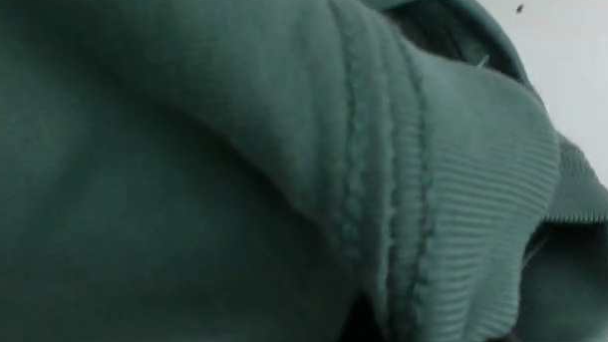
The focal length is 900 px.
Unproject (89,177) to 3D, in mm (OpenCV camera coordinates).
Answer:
(-30, 1, 133)

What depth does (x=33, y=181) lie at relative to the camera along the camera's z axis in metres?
0.136

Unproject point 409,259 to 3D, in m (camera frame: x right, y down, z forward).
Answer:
(0.010, 0.008, 0.084)

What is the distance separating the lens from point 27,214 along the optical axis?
0.138m

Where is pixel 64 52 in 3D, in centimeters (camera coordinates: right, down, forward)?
(-3.4, -1.7, 13.2)

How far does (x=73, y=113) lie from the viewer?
13.4 centimetres

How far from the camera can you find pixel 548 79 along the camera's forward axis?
0.211 m

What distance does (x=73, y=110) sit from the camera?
134 millimetres

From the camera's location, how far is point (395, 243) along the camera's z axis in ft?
0.279

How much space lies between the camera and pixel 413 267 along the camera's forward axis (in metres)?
0.084

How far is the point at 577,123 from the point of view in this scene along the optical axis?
0.214 m

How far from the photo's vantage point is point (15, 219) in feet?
0.454
